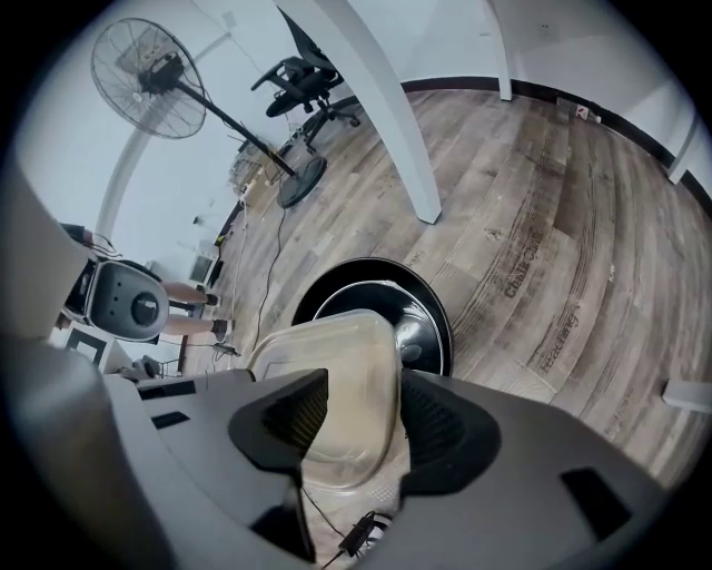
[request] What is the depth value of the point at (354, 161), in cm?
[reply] 80.6
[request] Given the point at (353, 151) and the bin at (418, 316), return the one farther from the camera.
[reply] point at (353, 151)
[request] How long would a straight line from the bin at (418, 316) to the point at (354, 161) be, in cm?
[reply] 96.8
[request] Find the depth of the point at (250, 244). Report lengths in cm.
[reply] 121.1
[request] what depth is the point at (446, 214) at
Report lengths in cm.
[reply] 46.5
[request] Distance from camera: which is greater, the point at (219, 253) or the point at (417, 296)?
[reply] point at (219, 253)
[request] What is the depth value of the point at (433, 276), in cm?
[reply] 43.9
